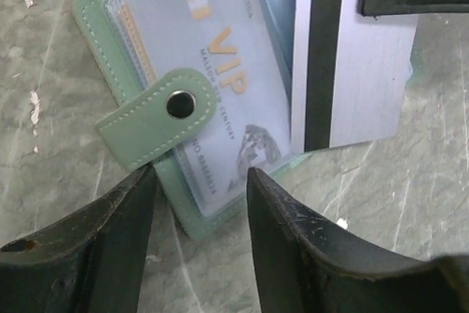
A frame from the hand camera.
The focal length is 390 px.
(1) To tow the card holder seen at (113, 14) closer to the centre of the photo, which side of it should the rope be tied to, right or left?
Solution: right
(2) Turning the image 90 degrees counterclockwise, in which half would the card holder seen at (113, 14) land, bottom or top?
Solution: bottom
